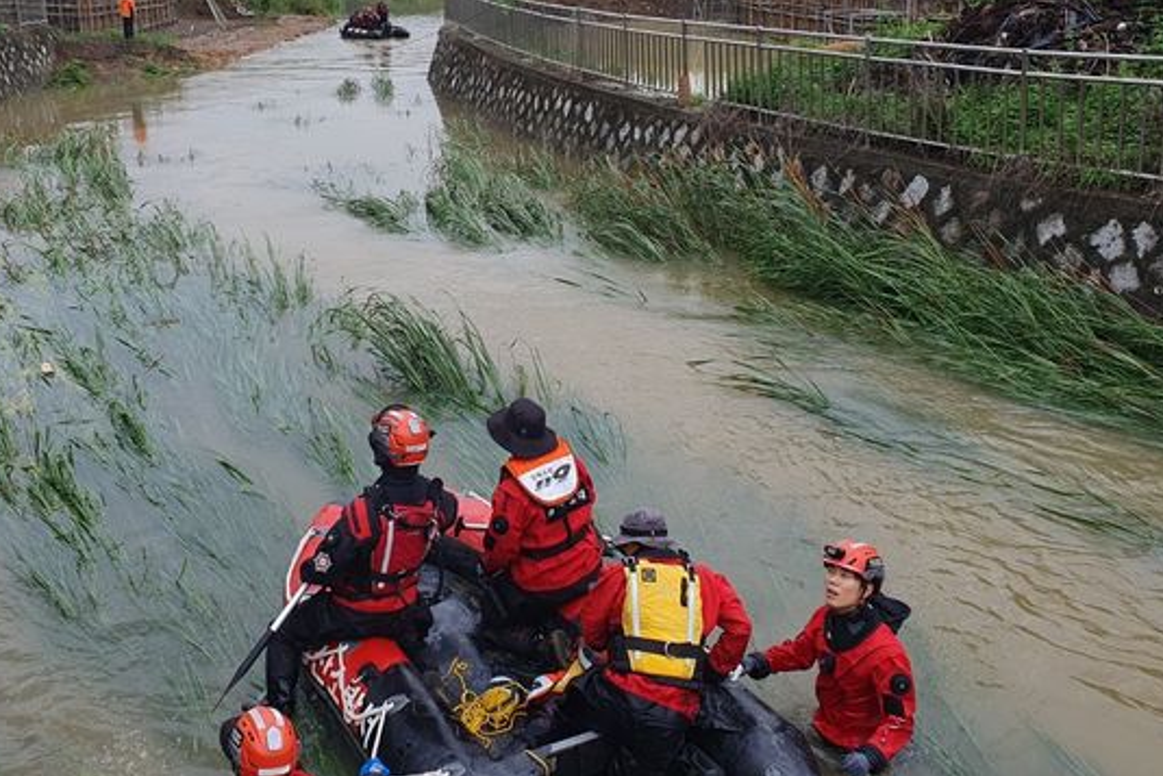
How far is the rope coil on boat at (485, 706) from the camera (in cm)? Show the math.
Endpoints: (452, 711), (524, 711)
Physical span ≈ 28.3 cm
Span in the image = 524 − 452 = 72 px
Focal length ≈ 1210 px
Distance = focal length × physical span ÷ span in the image = 1210 × 28.3 ÷ 72 = 475.6 cm
